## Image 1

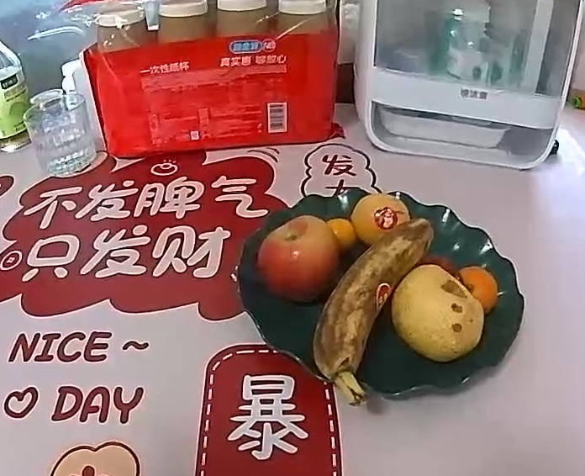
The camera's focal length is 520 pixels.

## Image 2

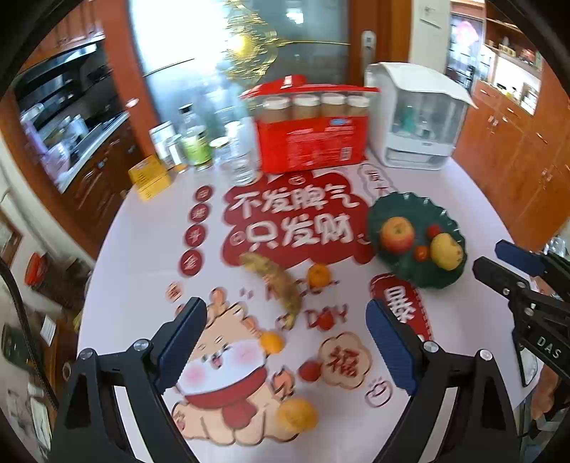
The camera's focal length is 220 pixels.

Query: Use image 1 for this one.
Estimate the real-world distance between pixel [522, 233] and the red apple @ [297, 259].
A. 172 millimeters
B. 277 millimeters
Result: B.
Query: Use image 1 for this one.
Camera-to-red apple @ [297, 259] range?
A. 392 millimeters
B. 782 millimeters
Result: A.
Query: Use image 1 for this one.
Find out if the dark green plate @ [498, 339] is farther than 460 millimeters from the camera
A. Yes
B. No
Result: B.
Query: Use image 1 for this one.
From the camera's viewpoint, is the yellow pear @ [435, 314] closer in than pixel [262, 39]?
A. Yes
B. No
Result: A.
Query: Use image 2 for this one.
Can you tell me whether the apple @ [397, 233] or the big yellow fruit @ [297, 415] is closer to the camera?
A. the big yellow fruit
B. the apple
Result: A.
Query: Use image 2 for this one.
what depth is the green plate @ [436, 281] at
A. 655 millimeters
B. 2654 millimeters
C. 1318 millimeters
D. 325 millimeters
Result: D.
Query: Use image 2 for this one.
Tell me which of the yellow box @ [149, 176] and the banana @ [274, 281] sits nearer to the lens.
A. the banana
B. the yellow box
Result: A.
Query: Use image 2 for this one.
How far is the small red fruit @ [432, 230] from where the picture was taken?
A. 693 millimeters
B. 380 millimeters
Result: B.
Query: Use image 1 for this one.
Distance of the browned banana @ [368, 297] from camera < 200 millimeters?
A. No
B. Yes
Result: A.
